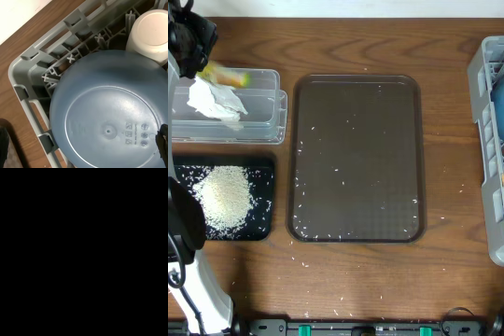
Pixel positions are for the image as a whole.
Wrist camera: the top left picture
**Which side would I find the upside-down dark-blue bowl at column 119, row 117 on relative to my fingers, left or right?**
Pretty sure it's right.

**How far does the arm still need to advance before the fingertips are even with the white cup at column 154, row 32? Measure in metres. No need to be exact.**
0.12 m more.

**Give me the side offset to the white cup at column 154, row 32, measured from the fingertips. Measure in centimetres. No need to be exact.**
Maybe 9 cm to the right.

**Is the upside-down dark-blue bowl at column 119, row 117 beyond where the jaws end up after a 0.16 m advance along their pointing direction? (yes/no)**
no

